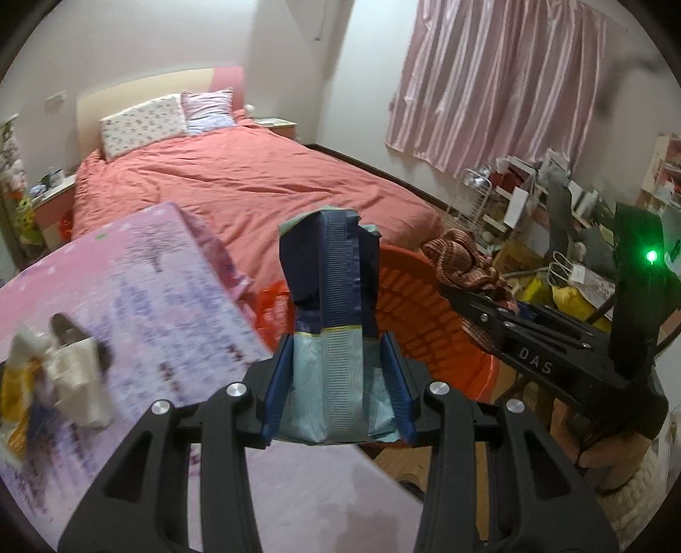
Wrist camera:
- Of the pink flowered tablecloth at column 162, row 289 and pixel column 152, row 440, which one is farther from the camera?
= pink flowered tablecloth at column 162, row 289
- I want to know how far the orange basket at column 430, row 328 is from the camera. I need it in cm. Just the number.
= 40.1
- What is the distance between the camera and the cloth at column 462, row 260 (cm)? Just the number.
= 18.5
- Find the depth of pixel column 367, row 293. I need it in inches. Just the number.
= 4.3
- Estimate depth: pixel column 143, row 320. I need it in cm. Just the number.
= 20.8
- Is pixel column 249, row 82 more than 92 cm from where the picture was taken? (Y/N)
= Y.
